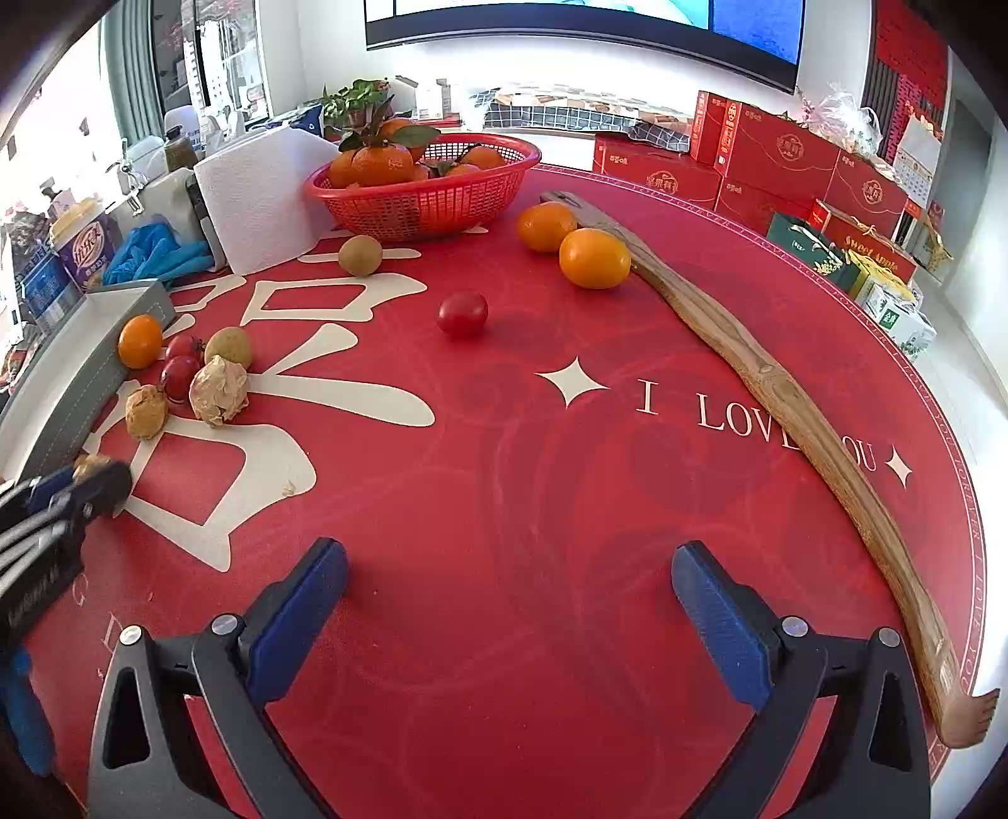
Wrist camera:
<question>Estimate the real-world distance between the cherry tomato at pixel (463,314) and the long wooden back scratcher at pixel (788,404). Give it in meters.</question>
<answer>It comes to 0.151 meters.</answer>
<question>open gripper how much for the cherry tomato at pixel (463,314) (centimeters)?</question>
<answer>Close to 2.2 centimeters.</answer>
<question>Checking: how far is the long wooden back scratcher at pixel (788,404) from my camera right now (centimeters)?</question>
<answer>Close to 14.1 centimeters.</answer>
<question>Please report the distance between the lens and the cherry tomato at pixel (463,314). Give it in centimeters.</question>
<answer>Approximately 16.1 centimeters.</answer>
